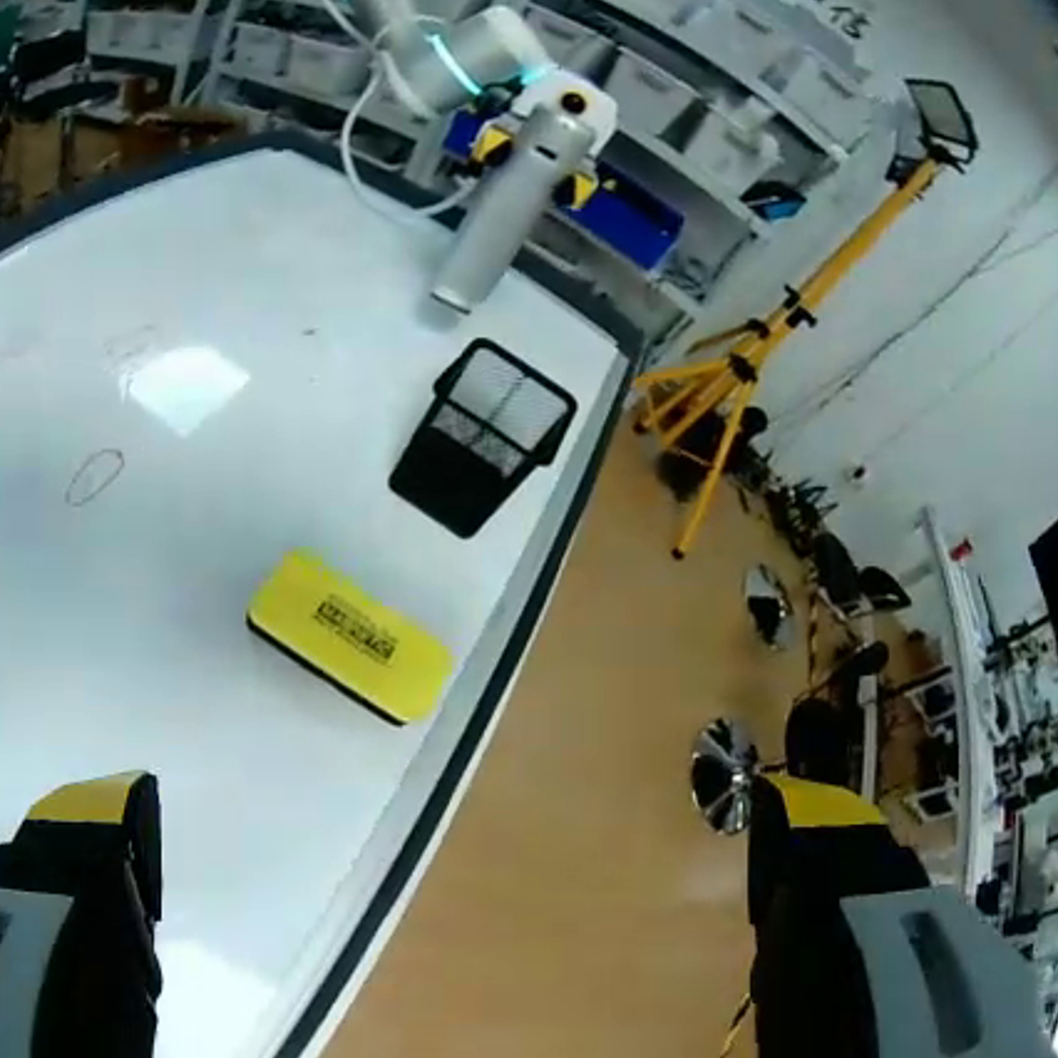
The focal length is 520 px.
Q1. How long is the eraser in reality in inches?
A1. Around 4.4 inches, longest side.

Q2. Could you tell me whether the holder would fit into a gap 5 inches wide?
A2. Yes.

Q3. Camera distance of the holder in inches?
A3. It's 11.2 inches away.

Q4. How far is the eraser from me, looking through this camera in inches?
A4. Approximately 10.6 inches.

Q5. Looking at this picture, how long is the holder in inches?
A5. That's around 4.7 inches.

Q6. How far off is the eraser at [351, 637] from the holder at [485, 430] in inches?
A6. ~5.3 inches

